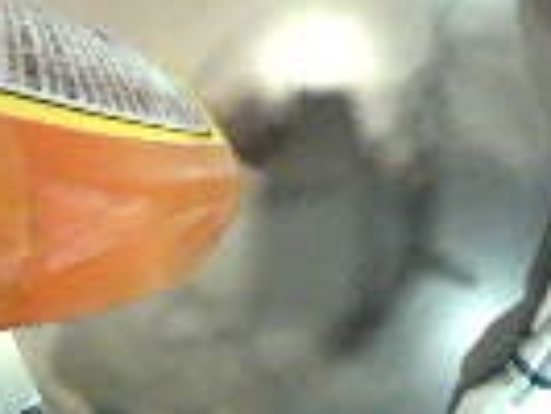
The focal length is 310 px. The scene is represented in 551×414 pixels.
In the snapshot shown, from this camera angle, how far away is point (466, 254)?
115 millimetres

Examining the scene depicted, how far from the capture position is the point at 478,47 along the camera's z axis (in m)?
0.103

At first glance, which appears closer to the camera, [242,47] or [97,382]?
[242,47]

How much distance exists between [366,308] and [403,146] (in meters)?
0.063

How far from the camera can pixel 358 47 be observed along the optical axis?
113 mm

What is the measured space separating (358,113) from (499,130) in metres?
0.056

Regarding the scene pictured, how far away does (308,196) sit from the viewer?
12.6 cm

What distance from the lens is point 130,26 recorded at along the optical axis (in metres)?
0.135

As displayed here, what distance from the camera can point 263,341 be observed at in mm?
137

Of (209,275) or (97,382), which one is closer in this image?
(209,275)

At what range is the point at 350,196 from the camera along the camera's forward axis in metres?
0.122

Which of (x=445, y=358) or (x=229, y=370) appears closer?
(x=445, y=358)

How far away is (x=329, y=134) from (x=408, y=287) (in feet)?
0.218

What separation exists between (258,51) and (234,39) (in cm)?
1.4

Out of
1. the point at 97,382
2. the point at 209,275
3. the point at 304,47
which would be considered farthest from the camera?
the point at 97,382

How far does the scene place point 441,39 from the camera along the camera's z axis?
10.5cm

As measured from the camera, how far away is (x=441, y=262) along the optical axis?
11.8cm

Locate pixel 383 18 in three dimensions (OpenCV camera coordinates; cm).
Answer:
(4.6, -7.1, 10.9)

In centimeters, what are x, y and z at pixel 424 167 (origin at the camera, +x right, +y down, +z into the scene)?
(5.6, -1.2, 11.5)

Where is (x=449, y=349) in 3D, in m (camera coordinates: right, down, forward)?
(0.070, 0.061, 0.120)

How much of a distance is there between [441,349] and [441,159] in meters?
0.075

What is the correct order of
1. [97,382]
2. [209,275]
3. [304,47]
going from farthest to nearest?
[97,382], [209,275], [304,47]

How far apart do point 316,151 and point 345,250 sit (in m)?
0.040
